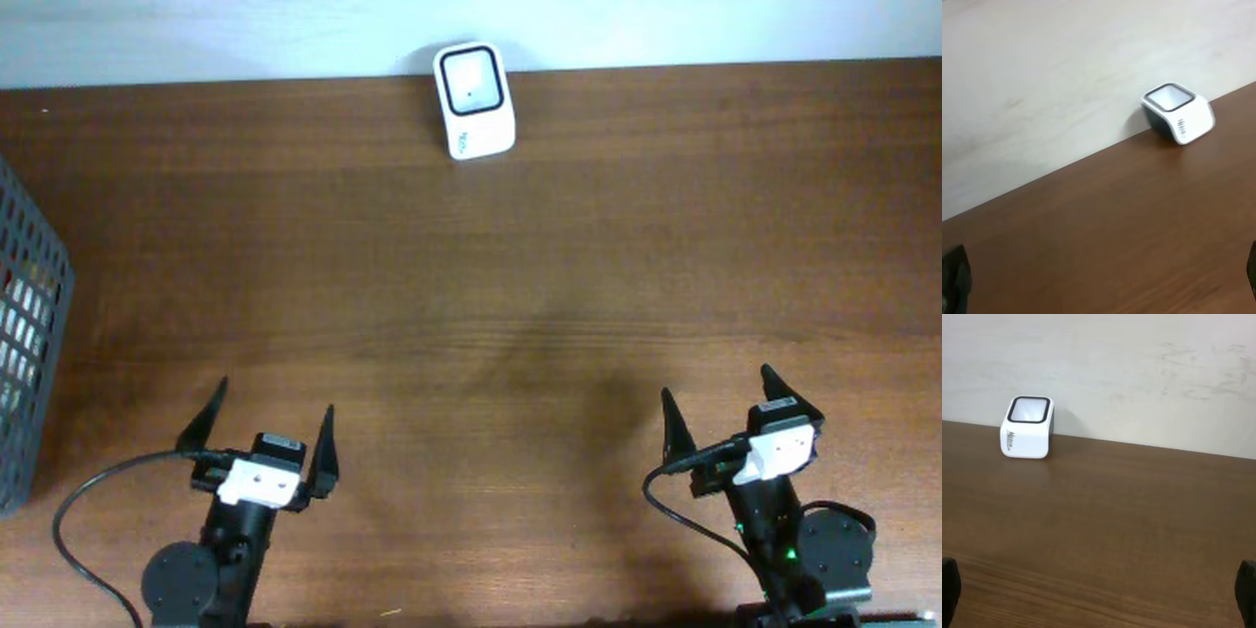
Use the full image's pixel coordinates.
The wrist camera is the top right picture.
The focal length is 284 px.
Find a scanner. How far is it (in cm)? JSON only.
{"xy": [1177, 111], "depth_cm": 52.1}
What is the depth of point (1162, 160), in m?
0.519
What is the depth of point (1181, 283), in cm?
29.2
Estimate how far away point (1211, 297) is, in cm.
26.8
